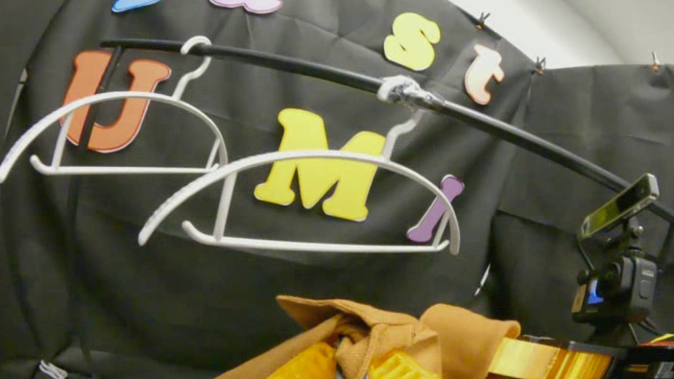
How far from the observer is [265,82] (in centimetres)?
69.7

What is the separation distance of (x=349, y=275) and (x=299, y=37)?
738 mm

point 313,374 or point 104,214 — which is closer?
point 313,374

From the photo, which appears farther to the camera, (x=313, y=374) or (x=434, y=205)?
(x=434, y=205)

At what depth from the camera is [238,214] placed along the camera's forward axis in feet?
2.425

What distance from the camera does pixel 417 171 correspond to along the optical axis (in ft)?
2.788

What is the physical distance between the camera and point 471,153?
35.12 inches

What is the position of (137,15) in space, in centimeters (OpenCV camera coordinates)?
(-55.5, -53.6, 57.2)

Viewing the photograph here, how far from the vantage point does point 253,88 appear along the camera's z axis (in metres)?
0.692

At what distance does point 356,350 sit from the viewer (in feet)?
0.371

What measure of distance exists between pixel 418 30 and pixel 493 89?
1.081ft

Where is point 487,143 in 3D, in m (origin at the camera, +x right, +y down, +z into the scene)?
(0.476, -0.172, 0.901)

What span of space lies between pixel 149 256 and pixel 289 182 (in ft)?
1.437

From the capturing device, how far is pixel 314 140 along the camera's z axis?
0.754 meters

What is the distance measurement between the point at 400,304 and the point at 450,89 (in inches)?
30.19

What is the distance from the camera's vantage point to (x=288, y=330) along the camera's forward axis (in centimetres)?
83.1

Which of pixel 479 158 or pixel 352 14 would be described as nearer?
pixel 352 14
